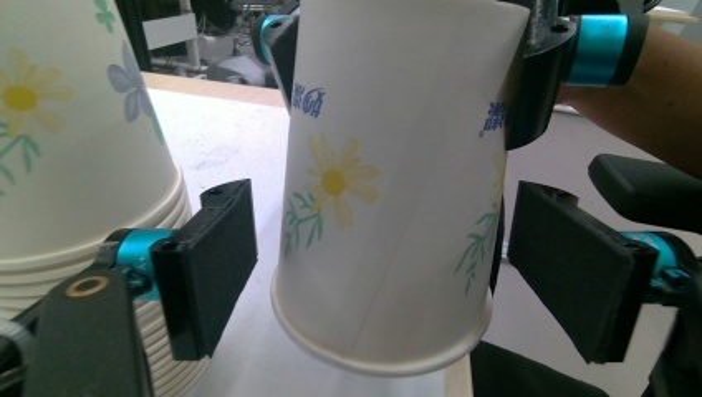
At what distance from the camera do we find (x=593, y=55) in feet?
0.253

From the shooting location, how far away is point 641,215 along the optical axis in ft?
0.838

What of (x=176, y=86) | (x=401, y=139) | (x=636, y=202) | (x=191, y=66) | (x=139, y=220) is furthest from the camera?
(x=191, y=66)

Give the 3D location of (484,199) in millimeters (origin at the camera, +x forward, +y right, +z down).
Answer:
(87, 32, 0)

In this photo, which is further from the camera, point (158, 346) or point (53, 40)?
point (158, 346)

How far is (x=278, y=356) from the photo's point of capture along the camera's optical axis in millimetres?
182

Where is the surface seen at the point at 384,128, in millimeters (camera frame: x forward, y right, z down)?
(78, 7, -15)

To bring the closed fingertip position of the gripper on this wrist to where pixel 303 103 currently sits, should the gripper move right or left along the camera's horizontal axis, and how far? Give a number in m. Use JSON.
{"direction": "left", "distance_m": 0.021}

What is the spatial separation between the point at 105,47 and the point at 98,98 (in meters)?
0.014

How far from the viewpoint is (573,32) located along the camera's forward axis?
0.243 ft

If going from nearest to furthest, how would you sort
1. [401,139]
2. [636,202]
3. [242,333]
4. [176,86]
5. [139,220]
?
[401,139], [139,220], [242,333], [636,202], [176,86]

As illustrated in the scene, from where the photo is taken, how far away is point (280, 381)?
171 millimetres

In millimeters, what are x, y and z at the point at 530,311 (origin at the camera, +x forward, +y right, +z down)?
(981, 492, 312)

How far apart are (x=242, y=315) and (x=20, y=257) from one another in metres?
0.117

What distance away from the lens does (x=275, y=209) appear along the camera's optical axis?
0.930ft

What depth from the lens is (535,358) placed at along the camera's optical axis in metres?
0.866

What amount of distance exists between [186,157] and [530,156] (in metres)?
1.863

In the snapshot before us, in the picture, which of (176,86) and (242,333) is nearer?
(242,333)

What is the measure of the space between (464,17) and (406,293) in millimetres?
62

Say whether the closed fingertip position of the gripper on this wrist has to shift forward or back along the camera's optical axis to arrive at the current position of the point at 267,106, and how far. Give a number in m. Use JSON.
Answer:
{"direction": "forward", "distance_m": 0.346}

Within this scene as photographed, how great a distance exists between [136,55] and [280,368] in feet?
4.443

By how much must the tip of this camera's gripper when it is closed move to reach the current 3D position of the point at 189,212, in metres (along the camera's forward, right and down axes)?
(0.029, -0.074, -0.002)

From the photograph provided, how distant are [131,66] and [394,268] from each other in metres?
0.098

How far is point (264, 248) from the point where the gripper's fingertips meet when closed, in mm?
151

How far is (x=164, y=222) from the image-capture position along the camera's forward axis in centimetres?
12.4

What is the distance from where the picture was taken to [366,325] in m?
0.092

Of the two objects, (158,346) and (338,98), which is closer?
(338,98)
